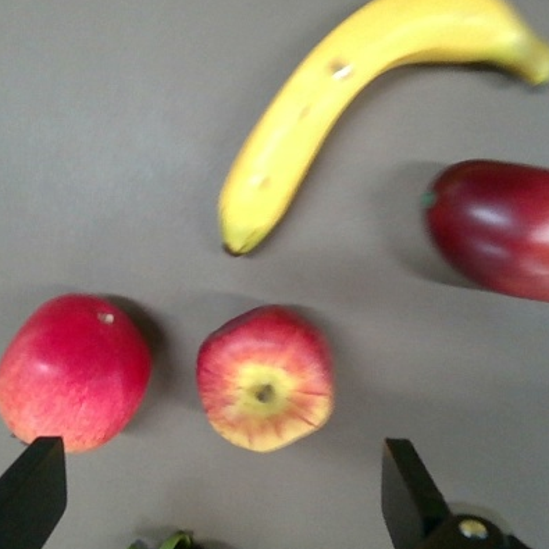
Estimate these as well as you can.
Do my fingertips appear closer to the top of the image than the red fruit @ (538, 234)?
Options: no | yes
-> no
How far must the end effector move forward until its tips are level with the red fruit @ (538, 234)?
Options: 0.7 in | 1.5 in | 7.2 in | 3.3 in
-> 3.3 in
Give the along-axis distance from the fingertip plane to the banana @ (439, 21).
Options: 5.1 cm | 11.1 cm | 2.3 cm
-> 11.1 cm
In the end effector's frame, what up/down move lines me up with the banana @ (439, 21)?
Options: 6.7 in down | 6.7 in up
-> 6.7 in up
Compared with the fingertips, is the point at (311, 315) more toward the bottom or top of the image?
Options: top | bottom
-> top
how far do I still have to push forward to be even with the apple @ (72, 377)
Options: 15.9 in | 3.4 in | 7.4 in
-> 3.4 in
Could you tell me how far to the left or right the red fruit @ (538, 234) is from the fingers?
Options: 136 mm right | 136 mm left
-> 136 mm right
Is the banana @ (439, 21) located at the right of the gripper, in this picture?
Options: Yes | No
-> Yes
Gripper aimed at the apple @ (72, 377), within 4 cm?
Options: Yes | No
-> No
